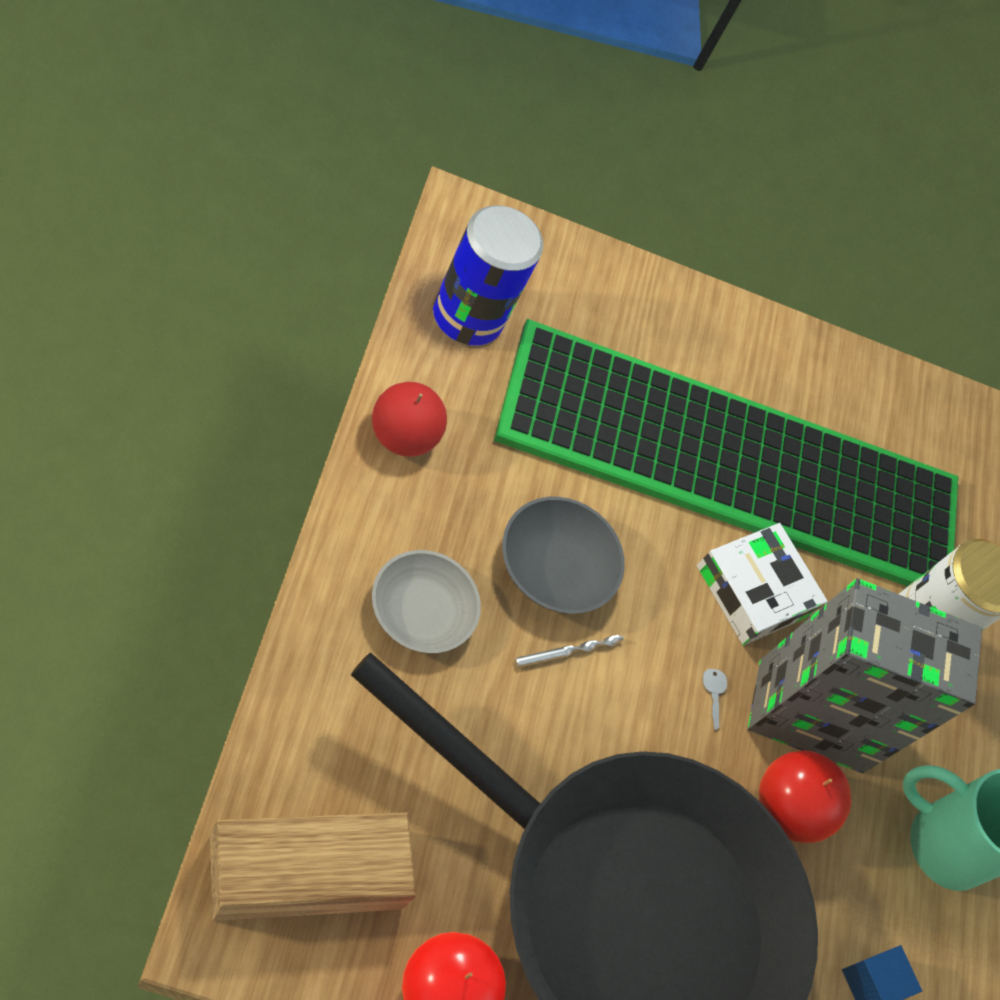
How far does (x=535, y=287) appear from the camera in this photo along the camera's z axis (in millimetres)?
1369

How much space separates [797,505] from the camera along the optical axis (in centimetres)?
131.8

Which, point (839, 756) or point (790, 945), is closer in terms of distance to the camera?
point (790, 945)

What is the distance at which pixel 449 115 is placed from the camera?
7.638 ft

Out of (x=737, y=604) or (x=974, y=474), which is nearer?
(x=737, y=604)

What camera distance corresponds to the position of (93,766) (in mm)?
1704

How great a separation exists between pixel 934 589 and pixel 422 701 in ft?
1.47

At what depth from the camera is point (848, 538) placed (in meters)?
1.32

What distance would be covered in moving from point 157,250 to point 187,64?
350 millimetres

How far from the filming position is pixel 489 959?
3.311 feet

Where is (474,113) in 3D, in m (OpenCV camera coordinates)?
(-0.040, -0.610, 2.345)

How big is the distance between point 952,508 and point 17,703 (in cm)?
105.6

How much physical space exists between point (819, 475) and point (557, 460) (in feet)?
0.81

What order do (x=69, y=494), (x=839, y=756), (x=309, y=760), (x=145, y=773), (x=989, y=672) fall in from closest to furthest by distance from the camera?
(x=309, y=760)
(x=839, y=756)
(x=989, y=672)
(x=145, y=773)
(x=69, y=494)

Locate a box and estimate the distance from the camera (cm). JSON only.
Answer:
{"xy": [761, 583], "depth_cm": 125.1}

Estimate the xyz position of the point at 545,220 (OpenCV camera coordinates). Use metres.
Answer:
(0.043, -0.265, 1.410)

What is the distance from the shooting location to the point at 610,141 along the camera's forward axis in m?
2.40

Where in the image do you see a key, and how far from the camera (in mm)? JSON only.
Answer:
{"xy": [715, 690], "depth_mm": 1223}

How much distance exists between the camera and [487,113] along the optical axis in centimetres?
235.3
